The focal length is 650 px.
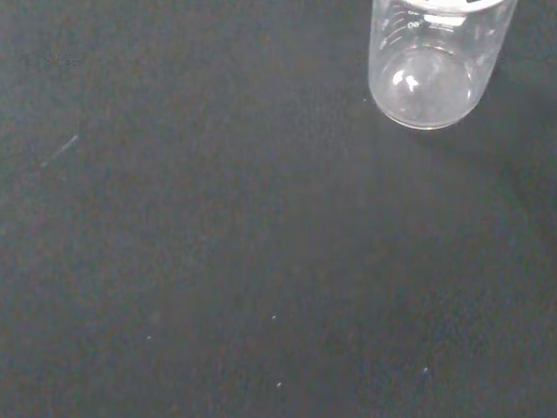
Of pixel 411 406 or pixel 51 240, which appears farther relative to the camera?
pixel 51 240

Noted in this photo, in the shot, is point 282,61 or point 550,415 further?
point 282,61

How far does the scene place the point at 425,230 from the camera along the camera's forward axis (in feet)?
0.86

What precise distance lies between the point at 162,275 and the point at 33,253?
0.179ft

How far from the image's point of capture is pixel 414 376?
23.9 cm

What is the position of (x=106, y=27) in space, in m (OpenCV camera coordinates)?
(-0.082, -0.087, 0.317)

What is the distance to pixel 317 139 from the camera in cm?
28.4

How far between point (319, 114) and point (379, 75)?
3.3 cm

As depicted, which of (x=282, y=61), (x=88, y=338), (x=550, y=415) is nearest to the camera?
(x=550, y=415)

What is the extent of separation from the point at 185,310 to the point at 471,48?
0.15 metres

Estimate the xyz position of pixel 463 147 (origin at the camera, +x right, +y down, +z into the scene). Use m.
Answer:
(0.078, -0.026, 0.277)

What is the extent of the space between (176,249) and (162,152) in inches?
1.82

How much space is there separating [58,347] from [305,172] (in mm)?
120

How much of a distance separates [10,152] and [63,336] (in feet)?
0.29

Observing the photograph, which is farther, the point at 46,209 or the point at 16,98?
the point at 16,98

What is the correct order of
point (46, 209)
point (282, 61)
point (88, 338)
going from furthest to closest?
point (282, 61) > point (46, 209) > point (88, 338)

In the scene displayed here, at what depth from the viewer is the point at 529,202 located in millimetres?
265

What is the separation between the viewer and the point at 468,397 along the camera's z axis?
0.771 feet

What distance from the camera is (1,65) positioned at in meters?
0.31

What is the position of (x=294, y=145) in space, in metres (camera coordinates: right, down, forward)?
(0.007, -0.028, 0.283)

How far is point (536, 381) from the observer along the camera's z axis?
0.773 feet

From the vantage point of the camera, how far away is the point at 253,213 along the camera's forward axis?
271mm

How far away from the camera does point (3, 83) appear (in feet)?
1.00
